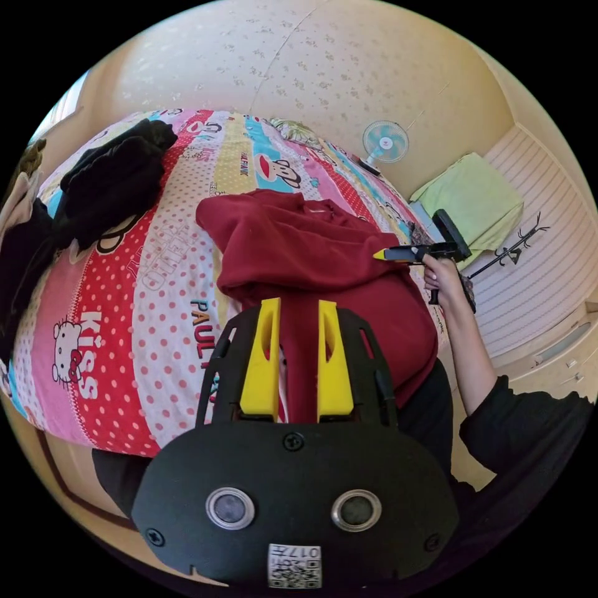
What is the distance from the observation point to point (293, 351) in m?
0.210

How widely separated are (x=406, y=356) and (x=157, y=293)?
43.7 cm

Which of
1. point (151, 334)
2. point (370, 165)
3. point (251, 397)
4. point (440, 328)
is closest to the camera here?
point (251, 397)

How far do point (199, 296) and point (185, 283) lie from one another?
0.028 metres

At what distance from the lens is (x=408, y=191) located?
167.6 cm

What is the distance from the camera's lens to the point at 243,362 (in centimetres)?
7.8

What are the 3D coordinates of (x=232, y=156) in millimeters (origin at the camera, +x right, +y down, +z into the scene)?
(-212, -456, 397)

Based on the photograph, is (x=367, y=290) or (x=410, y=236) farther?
(x=410, y=236)

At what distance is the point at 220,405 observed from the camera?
6.0 centimetres

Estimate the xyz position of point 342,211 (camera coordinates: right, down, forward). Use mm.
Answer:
(114, -260, 441)

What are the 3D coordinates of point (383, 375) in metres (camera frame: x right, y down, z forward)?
(0.038, 0.033, 0.073)

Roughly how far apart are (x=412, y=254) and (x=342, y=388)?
32.6 cm

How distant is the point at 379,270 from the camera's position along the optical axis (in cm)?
35.2

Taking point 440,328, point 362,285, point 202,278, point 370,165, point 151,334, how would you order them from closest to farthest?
point 151,334 → point 202,278 → point 362,285 → point 440,328 → point 370,165

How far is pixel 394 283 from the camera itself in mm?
385

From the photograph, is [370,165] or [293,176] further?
[370,165]

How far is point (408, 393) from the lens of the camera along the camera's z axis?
0.361 meters

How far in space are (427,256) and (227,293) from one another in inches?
13.57

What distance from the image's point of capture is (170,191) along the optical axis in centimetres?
25.2

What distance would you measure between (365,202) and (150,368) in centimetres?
82.3

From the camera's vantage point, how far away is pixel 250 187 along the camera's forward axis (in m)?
0.361

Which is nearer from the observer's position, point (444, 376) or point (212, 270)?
point (212, 270)

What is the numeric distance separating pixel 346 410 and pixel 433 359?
459mm
